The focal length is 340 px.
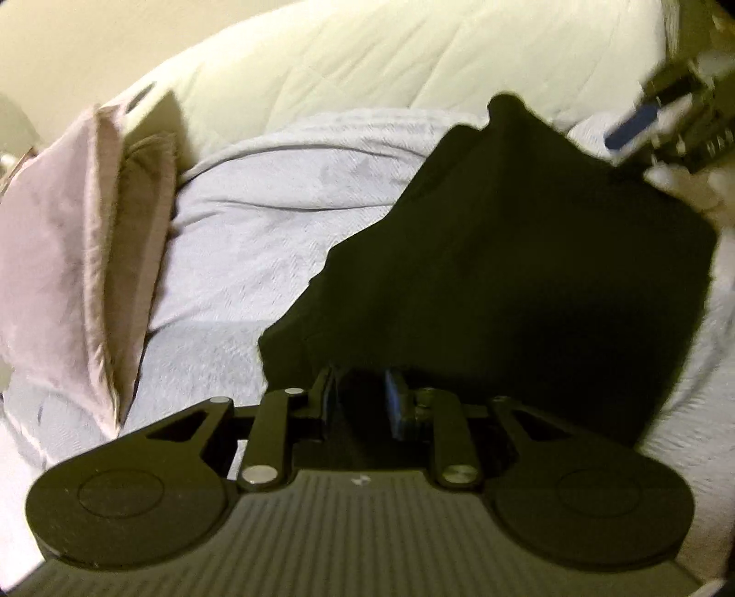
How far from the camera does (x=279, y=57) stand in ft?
1.183

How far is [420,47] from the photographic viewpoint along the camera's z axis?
0.315m

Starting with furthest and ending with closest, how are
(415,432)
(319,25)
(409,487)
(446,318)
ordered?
(319,25) → (446,318) → (415,432) → (409,487)

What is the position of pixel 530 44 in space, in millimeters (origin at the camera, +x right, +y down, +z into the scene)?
(192, -304, 280)

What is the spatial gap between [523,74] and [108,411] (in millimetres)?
686

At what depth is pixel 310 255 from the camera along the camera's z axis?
0.372m

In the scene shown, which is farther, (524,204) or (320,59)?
(320,59)

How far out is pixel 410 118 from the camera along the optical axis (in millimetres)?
347

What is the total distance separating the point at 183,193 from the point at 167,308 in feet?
0.600

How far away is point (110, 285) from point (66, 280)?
7.1cm

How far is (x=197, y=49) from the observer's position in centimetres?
39.4

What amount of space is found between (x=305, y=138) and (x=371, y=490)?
1.326 feet

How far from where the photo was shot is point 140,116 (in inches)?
17.14

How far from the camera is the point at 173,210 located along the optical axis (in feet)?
1.529

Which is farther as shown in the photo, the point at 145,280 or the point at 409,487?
the point at 145,280

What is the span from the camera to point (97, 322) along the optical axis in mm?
365

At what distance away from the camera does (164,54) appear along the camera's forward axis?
1.480 ft

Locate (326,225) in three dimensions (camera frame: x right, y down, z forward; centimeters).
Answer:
(-4.2, -9.1, 37.7)

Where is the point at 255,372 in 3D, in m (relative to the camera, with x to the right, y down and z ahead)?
(-0.115, 0.069, 0.351)

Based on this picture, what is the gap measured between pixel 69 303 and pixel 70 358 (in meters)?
0.081

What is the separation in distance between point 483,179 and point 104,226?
1.533 ft

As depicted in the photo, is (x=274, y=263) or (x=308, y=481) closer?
(x=308, y=481)

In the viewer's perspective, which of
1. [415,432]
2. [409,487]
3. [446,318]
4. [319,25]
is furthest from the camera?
[319,25]
